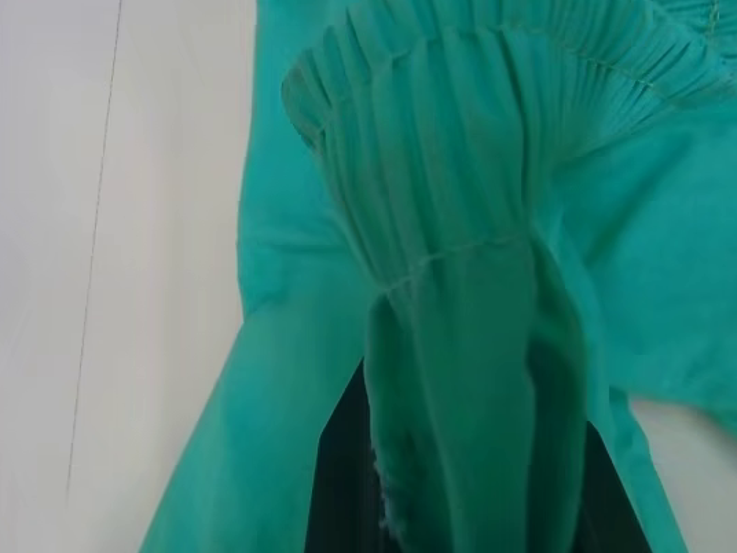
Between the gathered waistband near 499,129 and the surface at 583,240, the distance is 89 mm.
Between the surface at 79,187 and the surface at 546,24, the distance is 242 mm.
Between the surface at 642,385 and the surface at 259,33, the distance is 179 mm.
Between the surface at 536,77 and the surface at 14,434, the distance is 257 mm.
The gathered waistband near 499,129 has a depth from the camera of 65 mm.
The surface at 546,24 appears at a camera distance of 73 mm.
